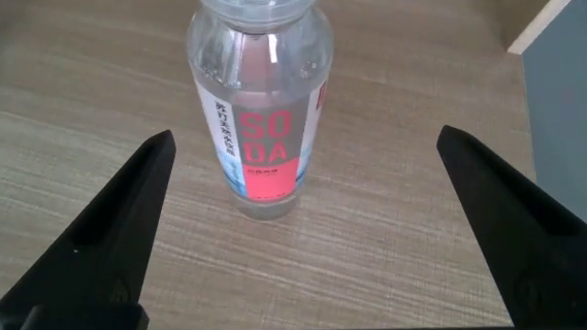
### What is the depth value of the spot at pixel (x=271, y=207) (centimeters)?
Approximately 23.3 centimetres.

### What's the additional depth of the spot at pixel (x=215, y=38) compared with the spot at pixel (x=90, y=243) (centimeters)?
It's 3.5 centimetres deeper.

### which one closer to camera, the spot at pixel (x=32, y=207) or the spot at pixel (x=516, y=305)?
The spot at pixel (x=516, y=305) is in front.

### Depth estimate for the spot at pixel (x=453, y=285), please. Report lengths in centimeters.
Roughly 24.1 centimetres from the viewpoint.

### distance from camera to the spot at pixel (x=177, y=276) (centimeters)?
22.9 centimetres.

